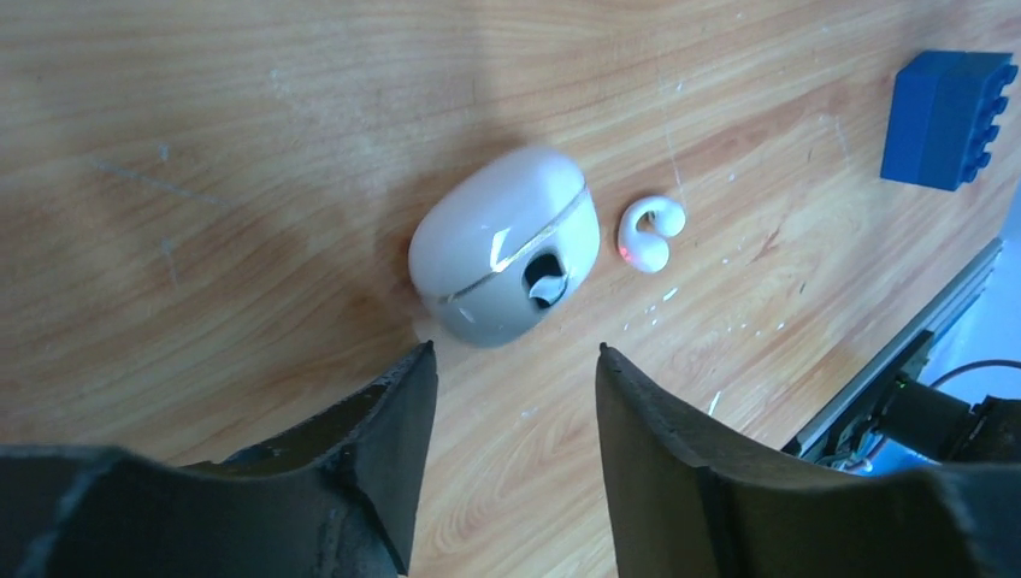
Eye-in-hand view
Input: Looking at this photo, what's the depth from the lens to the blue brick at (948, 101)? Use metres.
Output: 0.266m.
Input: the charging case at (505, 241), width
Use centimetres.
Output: 5.1cm.
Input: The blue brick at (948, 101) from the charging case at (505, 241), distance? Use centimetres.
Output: 28.0cm.
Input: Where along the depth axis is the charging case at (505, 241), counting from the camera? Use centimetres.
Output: 12.4cm.
